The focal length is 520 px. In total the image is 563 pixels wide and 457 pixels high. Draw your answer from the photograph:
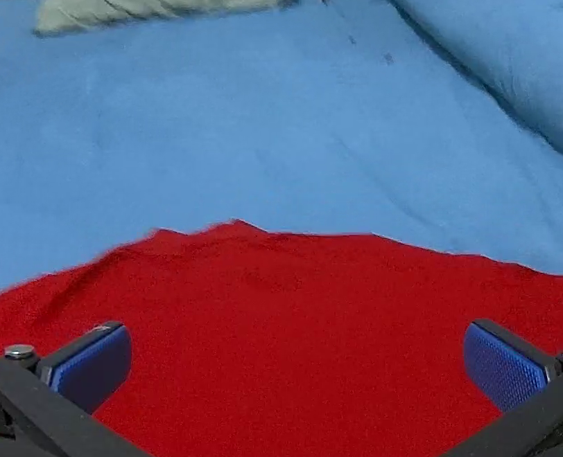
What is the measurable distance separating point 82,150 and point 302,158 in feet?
0.942

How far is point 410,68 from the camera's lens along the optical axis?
32.53 inches

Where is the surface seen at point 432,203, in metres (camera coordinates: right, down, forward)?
(0.161, -0.026, 0.535)

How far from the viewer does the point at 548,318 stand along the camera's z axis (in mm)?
399

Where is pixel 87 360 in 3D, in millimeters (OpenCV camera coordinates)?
(-45, 31, 111)

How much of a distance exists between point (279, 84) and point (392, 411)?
576mm

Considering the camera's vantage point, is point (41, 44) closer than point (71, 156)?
No

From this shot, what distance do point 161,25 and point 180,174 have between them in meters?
0.615

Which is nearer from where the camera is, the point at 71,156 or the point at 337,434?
the point at 337,434

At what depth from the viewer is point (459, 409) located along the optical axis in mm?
337

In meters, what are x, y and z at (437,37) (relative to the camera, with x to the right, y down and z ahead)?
(0.279, -0.345, 0.858)

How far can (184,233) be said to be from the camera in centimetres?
50.7

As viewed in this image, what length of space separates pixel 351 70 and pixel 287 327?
1.812 feet

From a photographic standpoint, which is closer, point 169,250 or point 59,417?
point 59,417

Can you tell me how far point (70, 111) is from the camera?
2.408 ft

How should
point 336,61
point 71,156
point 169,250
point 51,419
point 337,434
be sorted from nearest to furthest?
point 51,419, point 337,434, point 169,250, point 71,156, point 336,61

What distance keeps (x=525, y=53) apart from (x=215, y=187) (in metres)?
0.451

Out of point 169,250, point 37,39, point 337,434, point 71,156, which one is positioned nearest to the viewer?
point 337,434

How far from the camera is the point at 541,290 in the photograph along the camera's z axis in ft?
1.398

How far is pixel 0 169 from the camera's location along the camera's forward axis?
0.606 m

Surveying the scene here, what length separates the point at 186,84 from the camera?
0.797m

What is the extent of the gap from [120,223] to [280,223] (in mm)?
166

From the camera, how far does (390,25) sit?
1000 millimetres
